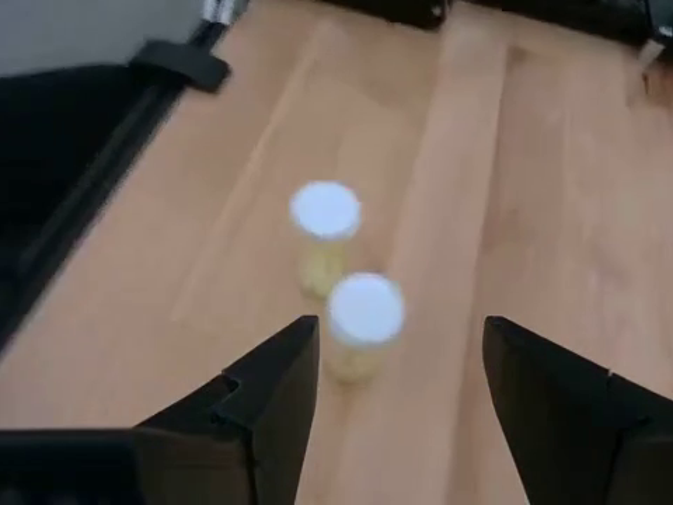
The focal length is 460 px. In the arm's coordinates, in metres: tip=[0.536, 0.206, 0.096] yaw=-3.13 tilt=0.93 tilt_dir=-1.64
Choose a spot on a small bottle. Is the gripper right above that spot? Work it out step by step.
Small bottle: pixel (325, 208)
Going straight down, the gripper lands at: (364, 427)
Offset right in the picture ≈ -0.022 m
Offset up in the picture ≈ 0.067 m
Picture right, in the arm's axes = (cos(yaw), sin(yaw)) = (cos(-3.13), sin(-3.13)) = (-1.000, -0.012)
Picture up, in the arm's axes = (-sin(yaw), cos(yaw)) = (0.012, -1.000)
Move = offset right × picture right + offset up × picture up = -0.022 × (-1.000, -0.012) + 0.067 × (0.012, -1.000) = (0.023, -0.067) m
Target = tip + move = (0.536, 0.206) + (0.023, -0.067) = (0.559, 0.139) m
Length of the move = √(0.023² + (-0.067)²) = 0.071 m
Lined up (within 0.02 m)? 0.071 ≥ 0.02, so no
